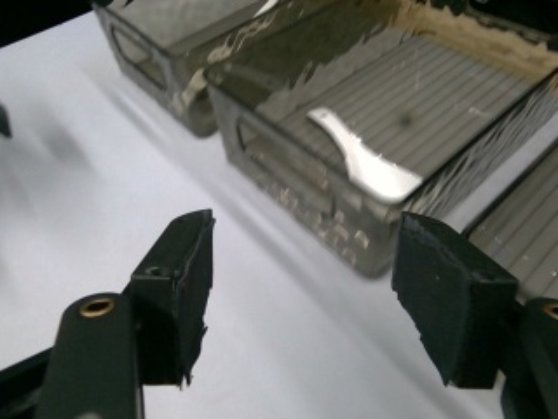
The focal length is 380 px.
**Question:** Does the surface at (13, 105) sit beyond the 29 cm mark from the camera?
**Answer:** Yes.

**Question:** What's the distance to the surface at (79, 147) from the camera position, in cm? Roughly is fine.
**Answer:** 32 cm or so.

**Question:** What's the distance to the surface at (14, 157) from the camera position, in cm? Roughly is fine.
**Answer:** Roughly 32 cm.

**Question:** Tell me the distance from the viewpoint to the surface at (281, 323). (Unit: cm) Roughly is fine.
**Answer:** It's about 22 cm away.

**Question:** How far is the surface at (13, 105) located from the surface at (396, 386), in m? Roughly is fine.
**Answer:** I get 0.42 m.

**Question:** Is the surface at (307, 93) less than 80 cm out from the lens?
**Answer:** Yes.

